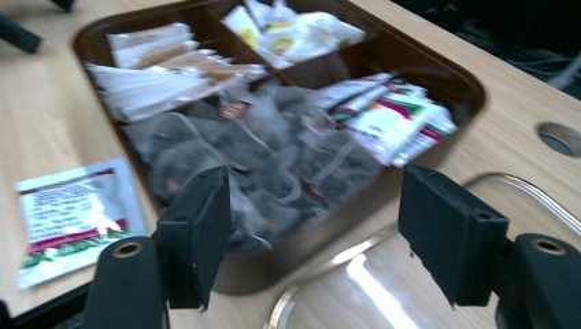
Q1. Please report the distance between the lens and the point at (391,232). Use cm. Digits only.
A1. 21.7

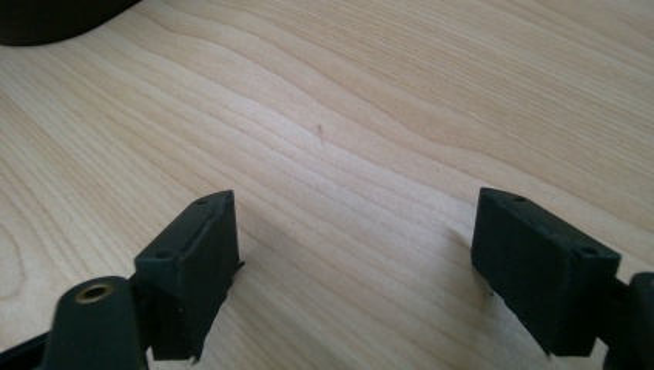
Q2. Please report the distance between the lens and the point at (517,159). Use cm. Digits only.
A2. 12.2

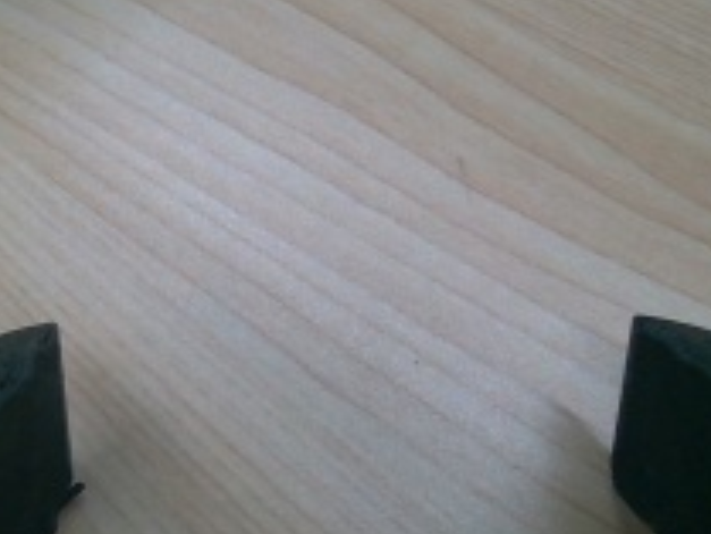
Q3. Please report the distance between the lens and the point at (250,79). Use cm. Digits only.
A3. 14.1

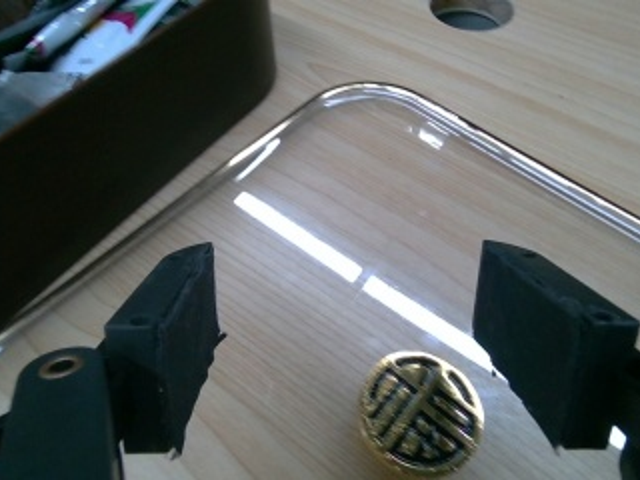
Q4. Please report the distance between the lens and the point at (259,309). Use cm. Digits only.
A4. 16.5

